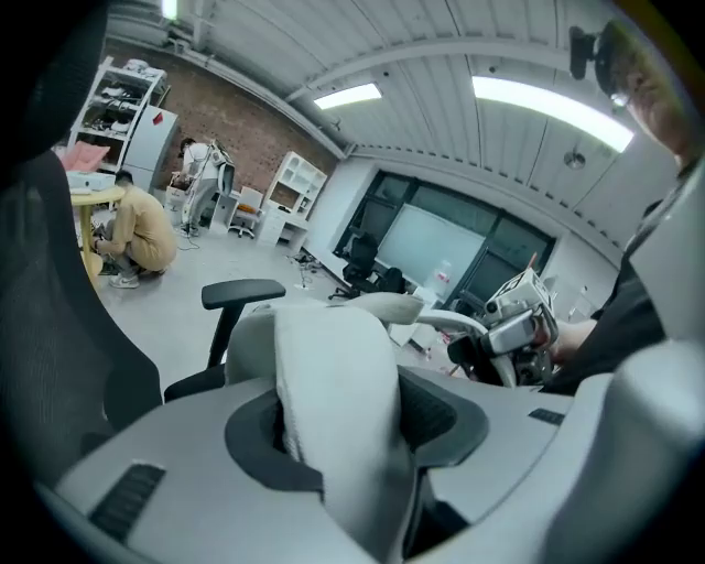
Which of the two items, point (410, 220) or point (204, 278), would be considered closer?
point (204, 278)

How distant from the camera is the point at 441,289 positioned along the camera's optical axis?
213.0cm

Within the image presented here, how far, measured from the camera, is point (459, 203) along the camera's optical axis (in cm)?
259.8

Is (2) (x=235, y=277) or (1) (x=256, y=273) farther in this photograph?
(1) (x=256, y=273)

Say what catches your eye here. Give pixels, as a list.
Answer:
- bag strap (331, 419)

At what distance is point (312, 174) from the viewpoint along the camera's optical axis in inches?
133.29

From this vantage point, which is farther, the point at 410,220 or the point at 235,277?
the point at 410,220

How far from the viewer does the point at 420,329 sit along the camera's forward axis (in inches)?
97.62

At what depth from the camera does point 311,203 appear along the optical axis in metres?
3.84

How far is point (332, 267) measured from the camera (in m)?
3.66

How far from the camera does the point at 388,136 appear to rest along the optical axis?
8.230 feet

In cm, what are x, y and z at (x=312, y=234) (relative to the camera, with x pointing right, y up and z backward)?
(-112.4, 126.2, -410.2)

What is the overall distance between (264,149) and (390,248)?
3.31 m

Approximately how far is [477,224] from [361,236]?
6.651 feet

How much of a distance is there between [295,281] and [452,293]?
2.51 meters

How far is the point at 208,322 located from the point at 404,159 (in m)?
3.86

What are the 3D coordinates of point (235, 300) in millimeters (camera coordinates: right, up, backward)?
(-323, -46, -387)

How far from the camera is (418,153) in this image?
2583mm
